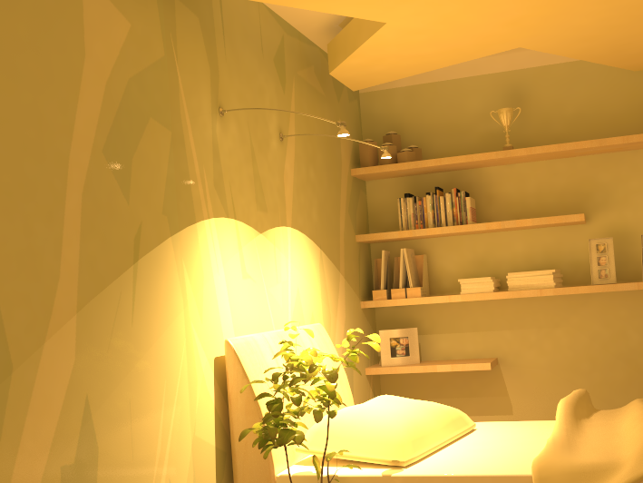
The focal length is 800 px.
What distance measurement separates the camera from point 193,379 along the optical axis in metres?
2.87

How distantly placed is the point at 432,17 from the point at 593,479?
196 cm

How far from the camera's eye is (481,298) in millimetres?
4566

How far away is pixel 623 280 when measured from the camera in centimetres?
459

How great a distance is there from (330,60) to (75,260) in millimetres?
2182

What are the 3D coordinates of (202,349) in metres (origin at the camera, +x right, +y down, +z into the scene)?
(-0.43, 0.40, 2.95)

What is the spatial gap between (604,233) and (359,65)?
1.78 m

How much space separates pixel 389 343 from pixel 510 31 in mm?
2000

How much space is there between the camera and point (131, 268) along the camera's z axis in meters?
2.57

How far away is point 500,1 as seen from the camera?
324 centimetres

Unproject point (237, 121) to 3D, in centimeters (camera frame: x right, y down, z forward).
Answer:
(-35, -50, 341)

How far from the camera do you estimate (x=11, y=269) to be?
2.07 m

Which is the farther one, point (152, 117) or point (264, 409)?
point (264, 409)

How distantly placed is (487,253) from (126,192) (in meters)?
2.80

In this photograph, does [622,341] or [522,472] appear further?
[622,341]

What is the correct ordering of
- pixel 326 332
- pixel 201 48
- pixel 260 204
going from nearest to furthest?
pixel 201 48
pixel 260 204
pixel 326 332

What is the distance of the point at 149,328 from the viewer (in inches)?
104

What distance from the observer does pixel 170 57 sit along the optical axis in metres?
2.93

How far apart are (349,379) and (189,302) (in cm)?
181

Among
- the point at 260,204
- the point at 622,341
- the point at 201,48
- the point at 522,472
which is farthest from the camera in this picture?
the point at 622,341

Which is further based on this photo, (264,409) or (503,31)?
(503,31)

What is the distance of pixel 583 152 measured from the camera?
4.58 meters

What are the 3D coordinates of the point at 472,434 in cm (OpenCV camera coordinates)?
(65, 83, 341)
